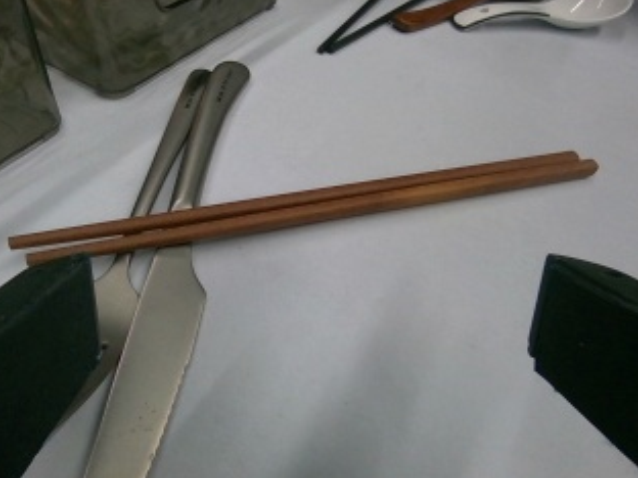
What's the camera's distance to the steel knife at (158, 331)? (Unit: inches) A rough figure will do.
5in

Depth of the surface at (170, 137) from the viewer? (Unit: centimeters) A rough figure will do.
19cm

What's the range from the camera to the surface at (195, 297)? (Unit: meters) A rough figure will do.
0.15m

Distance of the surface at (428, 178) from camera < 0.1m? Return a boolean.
False

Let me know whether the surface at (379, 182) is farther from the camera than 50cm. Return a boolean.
False

